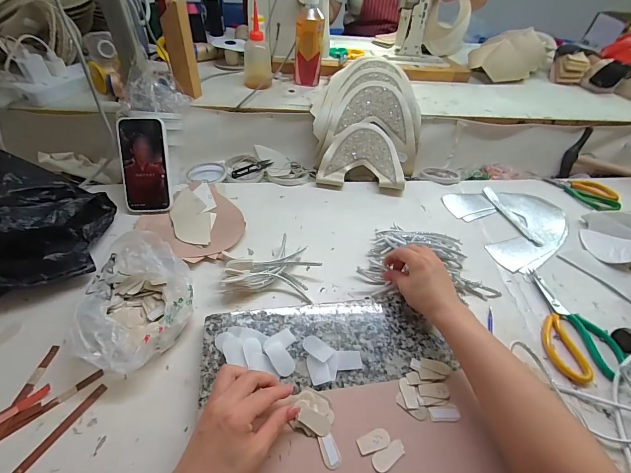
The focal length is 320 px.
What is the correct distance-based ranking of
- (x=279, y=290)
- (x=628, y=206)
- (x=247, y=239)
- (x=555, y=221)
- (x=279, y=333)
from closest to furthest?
1. (x=279, y=333)
2. (x=279, y=290)
3. (x=247, y=239)
4. (x=555, y=221)
5. (x=628, y=206)

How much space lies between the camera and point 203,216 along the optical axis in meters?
0.58

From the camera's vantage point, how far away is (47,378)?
1.318 ft

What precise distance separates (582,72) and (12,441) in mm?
1403

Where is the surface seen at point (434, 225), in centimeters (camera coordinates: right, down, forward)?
(24.0, -2.2, 64.3)

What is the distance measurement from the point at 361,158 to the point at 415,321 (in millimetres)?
379

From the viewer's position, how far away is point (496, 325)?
501mm

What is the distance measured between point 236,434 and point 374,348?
0.701ft

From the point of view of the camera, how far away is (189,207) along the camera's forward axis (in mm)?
599

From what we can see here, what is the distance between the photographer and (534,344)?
1.582 feet

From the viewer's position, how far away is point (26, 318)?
45.2 centimetres

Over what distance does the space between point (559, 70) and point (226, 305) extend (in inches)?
43.93

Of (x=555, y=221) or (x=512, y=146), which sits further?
(x=512, y=146)

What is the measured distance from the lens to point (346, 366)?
414 millimetres

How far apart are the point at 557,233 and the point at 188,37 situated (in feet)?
2.76

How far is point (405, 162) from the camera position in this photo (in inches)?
28.08

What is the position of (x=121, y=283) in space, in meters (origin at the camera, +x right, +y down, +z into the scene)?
(-0.293, 0.072, 0.480)

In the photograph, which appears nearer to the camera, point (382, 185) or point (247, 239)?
point (247, 239)

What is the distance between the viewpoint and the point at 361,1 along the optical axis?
1.10 meters

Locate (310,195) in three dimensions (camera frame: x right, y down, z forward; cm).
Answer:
(-1.1, -8.6, 66.8)

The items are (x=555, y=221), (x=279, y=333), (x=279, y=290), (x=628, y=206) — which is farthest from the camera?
(x=628, y=206)

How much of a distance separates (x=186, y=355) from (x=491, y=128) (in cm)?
80.7
